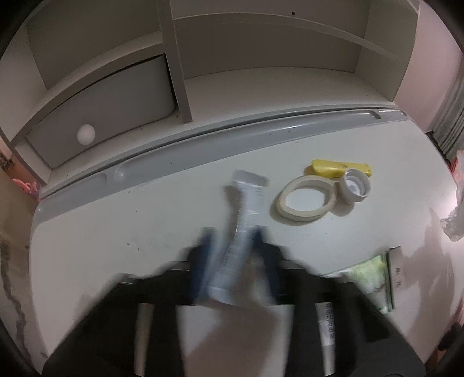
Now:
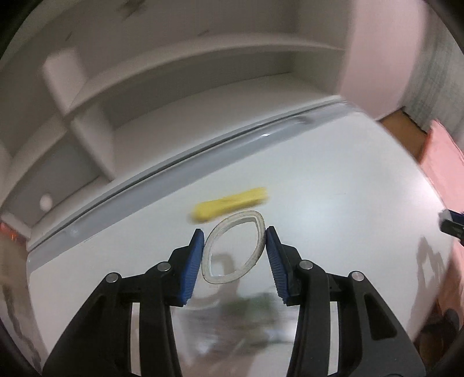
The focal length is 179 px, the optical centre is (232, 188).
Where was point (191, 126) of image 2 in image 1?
[278, 91]
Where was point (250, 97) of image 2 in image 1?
[327, 83]
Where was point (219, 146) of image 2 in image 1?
[313, 115]
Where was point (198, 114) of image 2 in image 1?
[282, 83]
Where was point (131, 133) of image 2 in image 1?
[205, 85]
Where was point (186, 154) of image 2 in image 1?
[282, 113]
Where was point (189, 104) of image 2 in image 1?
[269, 73]
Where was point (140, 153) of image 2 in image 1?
[223, 103]
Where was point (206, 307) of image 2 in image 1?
hidden
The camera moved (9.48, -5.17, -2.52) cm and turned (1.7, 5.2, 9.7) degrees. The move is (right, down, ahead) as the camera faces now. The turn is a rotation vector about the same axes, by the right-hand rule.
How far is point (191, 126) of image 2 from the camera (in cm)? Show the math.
Match in image 1: (278, 91)
Lens distortion: too large to triangulate
Depth ~ 28.4 cm
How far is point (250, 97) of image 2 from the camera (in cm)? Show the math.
Match in image 1: (327, 83)
Lens distortion: too large to triangulate
Depth ~ 33.2 cm
